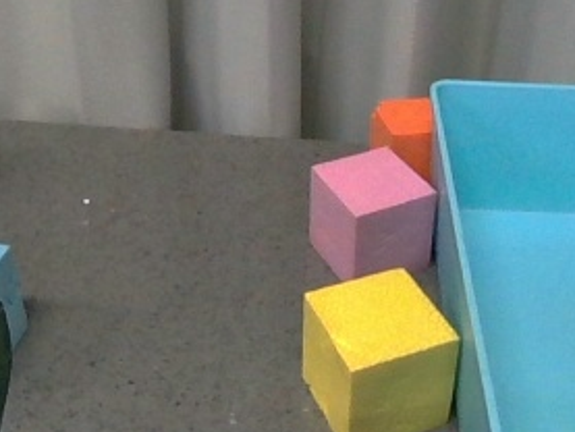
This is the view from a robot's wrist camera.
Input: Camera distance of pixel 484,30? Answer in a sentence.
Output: The depth is 0.704 m.
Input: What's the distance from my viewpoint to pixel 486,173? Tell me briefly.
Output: 0.593 m.
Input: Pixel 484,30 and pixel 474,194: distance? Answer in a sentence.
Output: I get 0.178 m.
